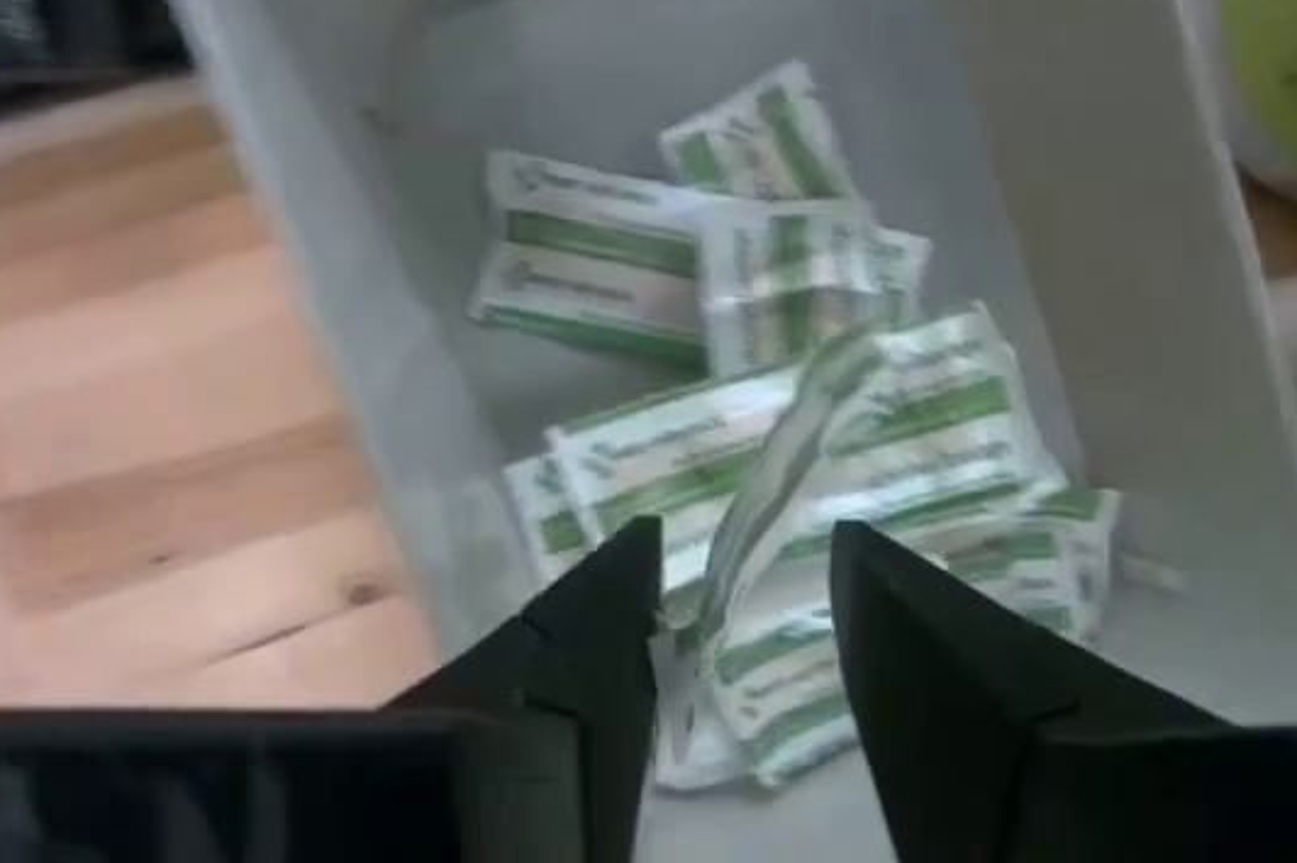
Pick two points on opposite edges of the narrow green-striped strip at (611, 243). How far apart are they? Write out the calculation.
Actual span ≈ 3.8 cm
Opposite edges: (508, 222), (695, 260)
Apparent span = sqrt((695 - 508)^2 + (260 - 222)^2) = 191 px
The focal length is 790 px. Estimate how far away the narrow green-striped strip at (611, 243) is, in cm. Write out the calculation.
Depth = focal length * actual span / apparent span = 790 * 3.8 / 191 = 15.7 cm
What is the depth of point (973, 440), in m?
0.147
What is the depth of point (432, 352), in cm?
14.3
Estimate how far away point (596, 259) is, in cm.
16.0
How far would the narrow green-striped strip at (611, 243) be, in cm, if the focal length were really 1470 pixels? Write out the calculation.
Depth = focal length * actual span / apparent span = 1470 * 3.8 / 191 = 29.2 cm
